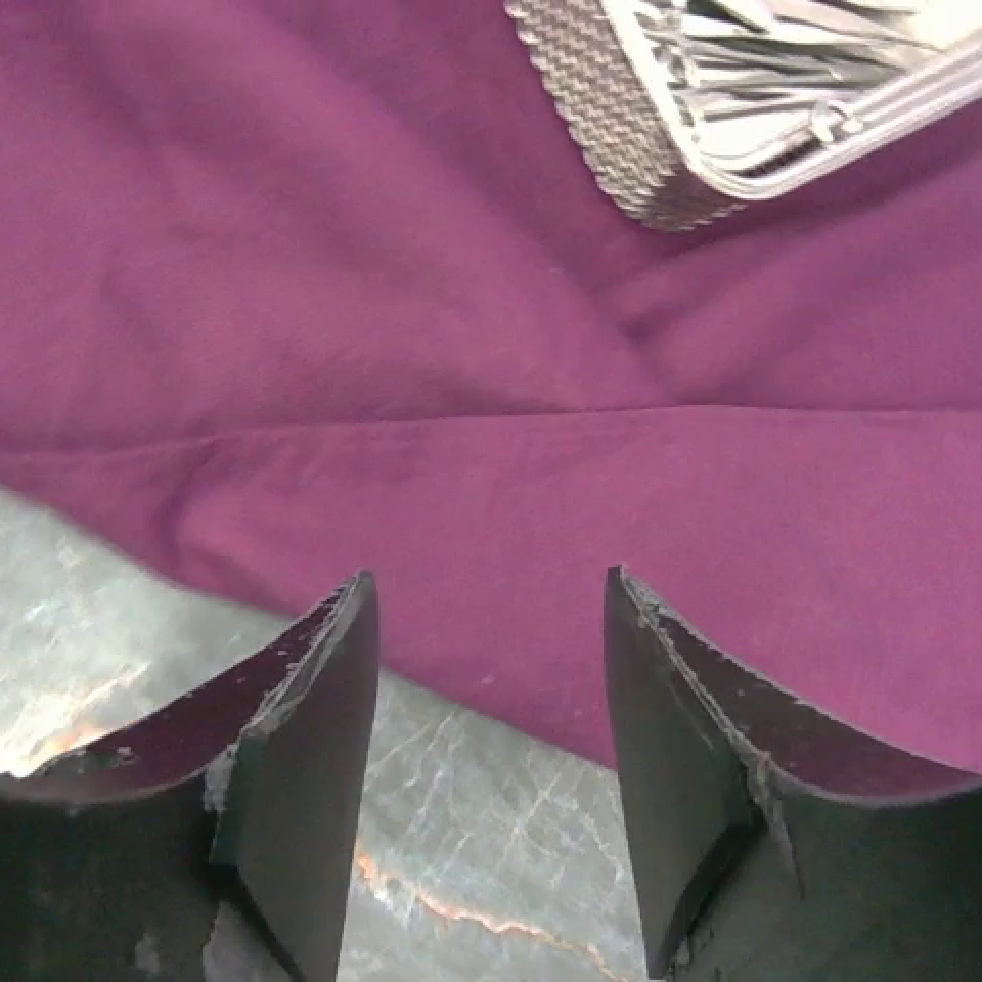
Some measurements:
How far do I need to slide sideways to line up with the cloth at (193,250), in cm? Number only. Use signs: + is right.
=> -9.5
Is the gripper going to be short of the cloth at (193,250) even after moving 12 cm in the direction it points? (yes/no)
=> Yes.
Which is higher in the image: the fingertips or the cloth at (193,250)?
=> The cloth at (193,250).
